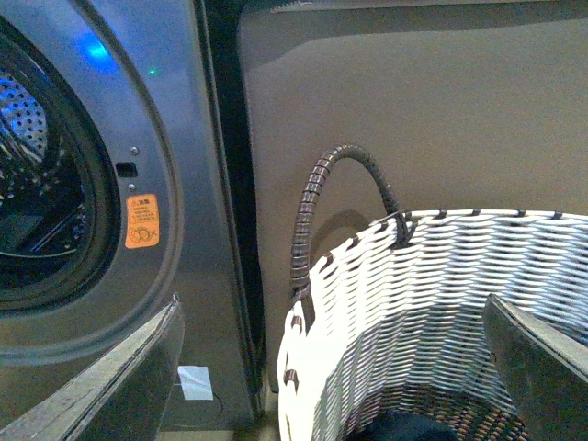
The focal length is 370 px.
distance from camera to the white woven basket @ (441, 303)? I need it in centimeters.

39.1

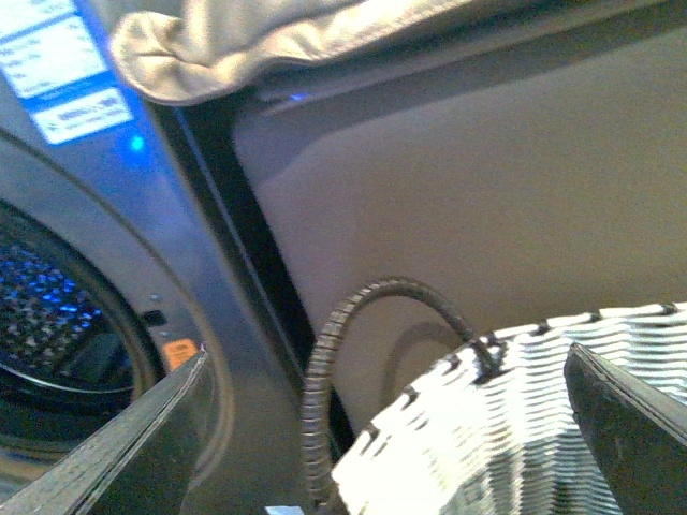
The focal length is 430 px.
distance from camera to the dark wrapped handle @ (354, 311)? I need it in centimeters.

22.4

